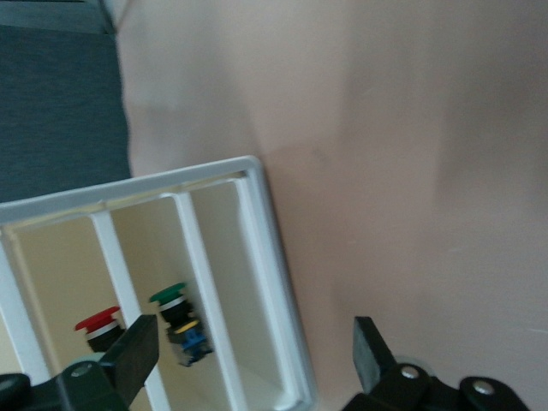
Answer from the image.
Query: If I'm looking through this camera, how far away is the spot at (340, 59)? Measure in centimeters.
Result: Approximately 24.2 cm.
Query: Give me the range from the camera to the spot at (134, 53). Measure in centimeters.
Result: 53.0 cm.
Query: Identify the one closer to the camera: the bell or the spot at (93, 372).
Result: This photo doesn't show any bell.
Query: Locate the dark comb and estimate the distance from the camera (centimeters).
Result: This image doesn't seem to have a dark comb in it.
